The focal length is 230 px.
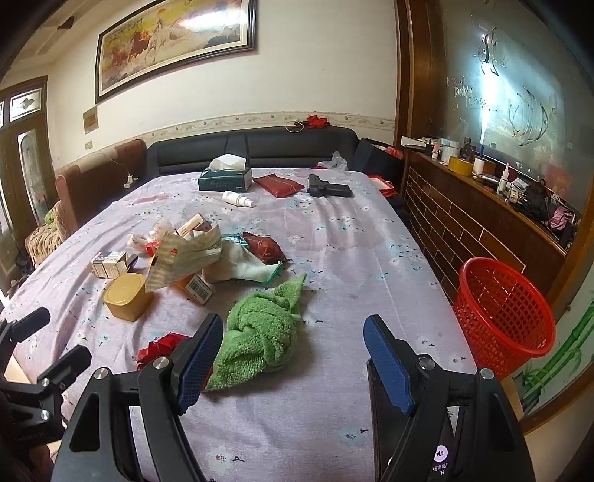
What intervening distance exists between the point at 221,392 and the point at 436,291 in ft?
1.002

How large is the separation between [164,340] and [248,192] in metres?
0.496

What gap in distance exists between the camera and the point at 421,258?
0.352 metres

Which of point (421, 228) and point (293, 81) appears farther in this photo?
point (293, 81)

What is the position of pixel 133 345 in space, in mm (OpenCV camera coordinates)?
(-189, 106, 207)

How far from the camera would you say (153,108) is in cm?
151.6

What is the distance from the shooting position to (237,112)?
1.583m

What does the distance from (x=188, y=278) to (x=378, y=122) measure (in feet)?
6.214

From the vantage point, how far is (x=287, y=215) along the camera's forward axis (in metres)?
0.483

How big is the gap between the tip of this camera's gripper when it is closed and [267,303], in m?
0.084

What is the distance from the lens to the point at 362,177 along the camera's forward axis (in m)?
0.731

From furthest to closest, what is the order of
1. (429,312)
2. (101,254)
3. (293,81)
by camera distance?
(293,81) > (101,254) > (429,312)

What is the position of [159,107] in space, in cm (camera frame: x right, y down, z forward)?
(-125.0, -138.7, 151.6)

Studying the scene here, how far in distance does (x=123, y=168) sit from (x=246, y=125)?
1.131 meters

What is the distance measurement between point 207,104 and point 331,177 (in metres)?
1.583

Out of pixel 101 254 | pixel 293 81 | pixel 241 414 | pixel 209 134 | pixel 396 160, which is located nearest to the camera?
pixel 241 414

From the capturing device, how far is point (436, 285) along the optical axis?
0.968 ft

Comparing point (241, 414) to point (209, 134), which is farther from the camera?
point (209, 134)

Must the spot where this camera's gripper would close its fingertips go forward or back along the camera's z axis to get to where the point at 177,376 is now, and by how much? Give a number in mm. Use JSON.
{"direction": "back", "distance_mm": 65}

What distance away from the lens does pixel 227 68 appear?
134.8cm

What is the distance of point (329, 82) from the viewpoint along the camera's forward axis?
1.405 meters

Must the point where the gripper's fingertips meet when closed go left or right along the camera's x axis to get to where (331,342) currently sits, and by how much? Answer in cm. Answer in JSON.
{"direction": "right", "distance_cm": 4.0}

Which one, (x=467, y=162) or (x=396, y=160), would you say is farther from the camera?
(x=396, y=160)

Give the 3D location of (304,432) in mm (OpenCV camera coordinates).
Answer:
(10, 150, 151)

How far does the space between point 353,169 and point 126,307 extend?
4.873ft

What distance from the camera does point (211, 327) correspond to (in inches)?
3.88

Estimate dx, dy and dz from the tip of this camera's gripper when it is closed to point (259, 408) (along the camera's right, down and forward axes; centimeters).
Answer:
(-3.1, 10.0, 4.1)
